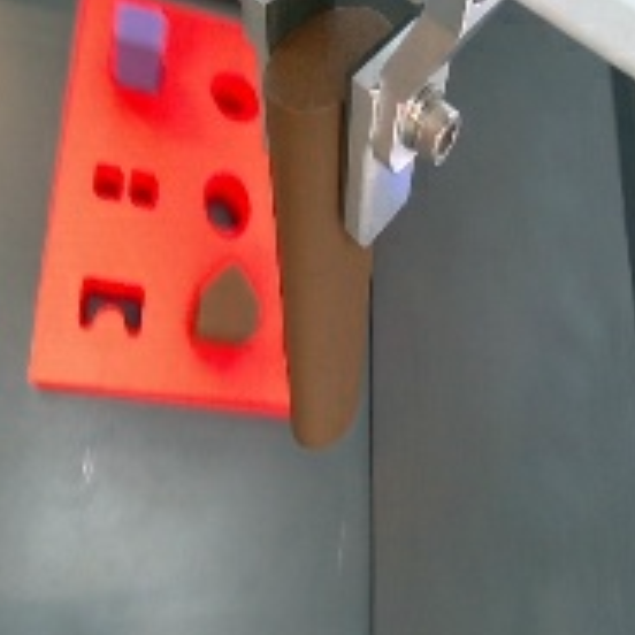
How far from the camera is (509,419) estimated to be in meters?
0.422

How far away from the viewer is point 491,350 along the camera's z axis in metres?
0.435

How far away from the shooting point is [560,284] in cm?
41.5

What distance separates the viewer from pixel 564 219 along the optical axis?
1.376 feet

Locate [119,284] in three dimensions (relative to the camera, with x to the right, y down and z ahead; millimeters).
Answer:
(-140, -18, 377)

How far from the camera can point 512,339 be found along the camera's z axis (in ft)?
1.405

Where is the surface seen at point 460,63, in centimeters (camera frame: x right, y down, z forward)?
(13.0, -17.3, 47.9)

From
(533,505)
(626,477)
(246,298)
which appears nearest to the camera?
(246,298)

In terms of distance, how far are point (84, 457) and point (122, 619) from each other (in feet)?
0.302

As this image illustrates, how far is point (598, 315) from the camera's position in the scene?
399 millimetres

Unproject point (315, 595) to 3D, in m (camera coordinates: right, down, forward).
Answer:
(-0.001, 0.169, 0.448)

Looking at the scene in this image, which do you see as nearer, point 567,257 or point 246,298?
point 246,298

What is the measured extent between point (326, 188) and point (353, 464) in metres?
0.359

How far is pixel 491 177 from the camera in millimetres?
452

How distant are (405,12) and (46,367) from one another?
39.1 centimetres

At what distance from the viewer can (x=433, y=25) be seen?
4.10 inches

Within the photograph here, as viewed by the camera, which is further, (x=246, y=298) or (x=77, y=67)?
(x=77, y=67)

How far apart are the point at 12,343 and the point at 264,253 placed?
0.629 ft

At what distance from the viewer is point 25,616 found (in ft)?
1.229

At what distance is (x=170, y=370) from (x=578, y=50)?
1.217ft

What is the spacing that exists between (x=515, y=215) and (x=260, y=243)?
0.208m

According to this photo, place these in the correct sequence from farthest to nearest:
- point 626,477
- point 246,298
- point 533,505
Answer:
point 533,505, point 626,477, point 246,298

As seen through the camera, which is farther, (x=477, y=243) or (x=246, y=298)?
(x=477, y=243)
